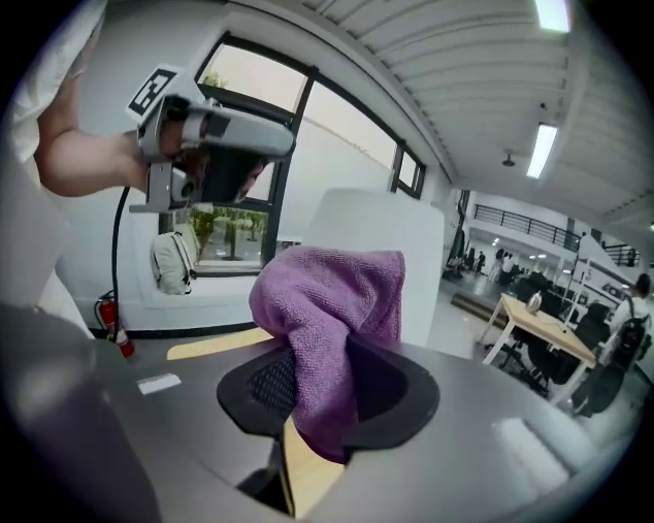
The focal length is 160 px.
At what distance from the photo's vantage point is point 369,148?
1.72 metres

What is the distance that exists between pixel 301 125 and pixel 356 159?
2.510 feet

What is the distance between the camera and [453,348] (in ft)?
4.64

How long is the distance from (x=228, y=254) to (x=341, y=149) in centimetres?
161.5

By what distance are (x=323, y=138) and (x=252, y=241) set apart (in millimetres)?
1265

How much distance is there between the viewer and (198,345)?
280 millimetres

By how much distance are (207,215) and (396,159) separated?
100.08 inches

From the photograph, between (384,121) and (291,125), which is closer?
(291,125)

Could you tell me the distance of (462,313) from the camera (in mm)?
2329

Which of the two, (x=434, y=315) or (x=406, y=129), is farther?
(x=434, y=315)

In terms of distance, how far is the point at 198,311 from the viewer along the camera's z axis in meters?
0.94

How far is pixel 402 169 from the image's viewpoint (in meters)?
2.24

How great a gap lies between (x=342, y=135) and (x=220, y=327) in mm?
2247

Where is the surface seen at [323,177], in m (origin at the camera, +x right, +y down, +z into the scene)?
(-0.039, -0.881, 1.518)

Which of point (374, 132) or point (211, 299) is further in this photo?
point (374, 132)

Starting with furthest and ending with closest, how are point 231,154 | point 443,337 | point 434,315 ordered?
point 434,315
point 443,337
point 231,154

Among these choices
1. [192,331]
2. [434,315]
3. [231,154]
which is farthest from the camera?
[434,315]

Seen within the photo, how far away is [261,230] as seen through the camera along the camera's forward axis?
4.566ft

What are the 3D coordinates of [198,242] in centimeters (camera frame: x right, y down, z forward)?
(-111.5, -15.5, 112.6)

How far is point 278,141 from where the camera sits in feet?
0.36

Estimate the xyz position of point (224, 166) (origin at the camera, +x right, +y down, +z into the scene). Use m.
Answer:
(-0.108, -0.099, 0.130)

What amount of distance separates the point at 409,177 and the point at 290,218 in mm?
2339

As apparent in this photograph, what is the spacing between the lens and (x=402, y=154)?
1965mm
